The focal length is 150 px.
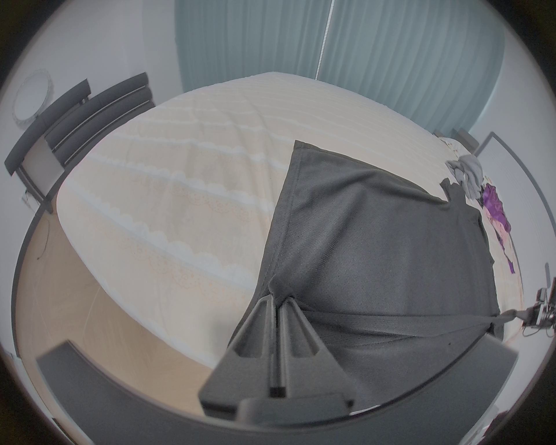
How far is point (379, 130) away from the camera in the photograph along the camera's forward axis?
358mm

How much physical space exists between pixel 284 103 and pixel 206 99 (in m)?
0.229

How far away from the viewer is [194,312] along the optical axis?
0.100m

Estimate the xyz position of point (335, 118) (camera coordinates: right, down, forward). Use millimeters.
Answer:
(154, -278, 335)

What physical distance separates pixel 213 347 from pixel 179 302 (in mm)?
45

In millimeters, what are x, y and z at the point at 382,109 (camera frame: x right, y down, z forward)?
(616, -661, 634)

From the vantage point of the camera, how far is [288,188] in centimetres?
17.2

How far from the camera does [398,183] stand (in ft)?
0.637

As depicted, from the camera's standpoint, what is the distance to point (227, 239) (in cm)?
13.3

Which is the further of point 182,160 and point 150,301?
point 182,160

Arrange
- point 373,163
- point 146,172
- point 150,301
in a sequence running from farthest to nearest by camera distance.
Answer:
point 373,163, point 146,172, point 150,301

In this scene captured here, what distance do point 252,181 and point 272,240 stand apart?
78 mm

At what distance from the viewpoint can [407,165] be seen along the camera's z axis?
26.8 cm

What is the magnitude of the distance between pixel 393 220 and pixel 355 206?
5.9 centimetres

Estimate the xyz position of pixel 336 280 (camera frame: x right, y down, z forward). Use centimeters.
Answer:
(5.0, 4.9, 11.9)

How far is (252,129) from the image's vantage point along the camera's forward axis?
9.45 inches

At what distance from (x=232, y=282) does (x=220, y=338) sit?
0.046 meters

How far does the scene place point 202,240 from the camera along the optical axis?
0.129 metres

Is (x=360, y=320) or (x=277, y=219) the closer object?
(x=360, y=320)

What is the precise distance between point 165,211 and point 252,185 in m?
0.102

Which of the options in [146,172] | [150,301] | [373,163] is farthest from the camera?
[373,163]

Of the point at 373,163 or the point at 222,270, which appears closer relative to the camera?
the point at 222,270

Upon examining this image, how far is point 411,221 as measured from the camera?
167 millimetres
